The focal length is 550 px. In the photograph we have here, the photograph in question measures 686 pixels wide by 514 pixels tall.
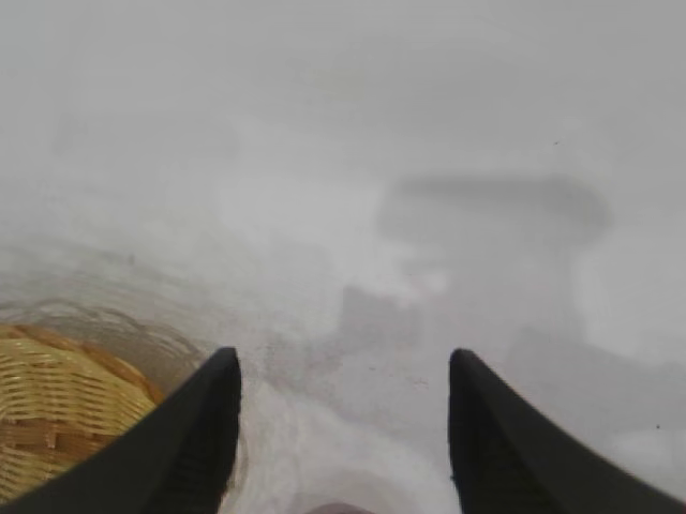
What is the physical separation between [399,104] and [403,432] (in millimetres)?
132

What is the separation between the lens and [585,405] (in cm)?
20.1

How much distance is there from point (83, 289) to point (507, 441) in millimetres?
228

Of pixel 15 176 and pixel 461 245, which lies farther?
pixel 15 176

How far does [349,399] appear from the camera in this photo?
0.224 m

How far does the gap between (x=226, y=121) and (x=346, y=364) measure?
0.119m

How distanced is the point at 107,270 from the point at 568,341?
20.1 cm

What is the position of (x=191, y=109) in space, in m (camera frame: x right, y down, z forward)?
(-0.071, -0.062, 0.251)

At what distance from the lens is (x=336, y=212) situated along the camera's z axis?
0.755ft

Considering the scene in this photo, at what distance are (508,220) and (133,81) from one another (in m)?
0.182

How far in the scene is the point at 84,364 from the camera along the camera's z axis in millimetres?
217

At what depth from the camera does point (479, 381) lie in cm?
10.3

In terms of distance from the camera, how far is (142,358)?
0.249 meters

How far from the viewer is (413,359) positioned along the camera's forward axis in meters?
0.218

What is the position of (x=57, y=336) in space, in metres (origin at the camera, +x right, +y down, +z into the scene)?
(-0.114, 0.036, 0.219)

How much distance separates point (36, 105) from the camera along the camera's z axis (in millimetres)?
274

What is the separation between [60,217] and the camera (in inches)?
10.44

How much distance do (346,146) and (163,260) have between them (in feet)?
0.321

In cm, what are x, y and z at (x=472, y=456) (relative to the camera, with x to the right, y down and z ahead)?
(2.3, 4.0, 10.3)

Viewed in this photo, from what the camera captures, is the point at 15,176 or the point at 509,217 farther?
the point at 15,176
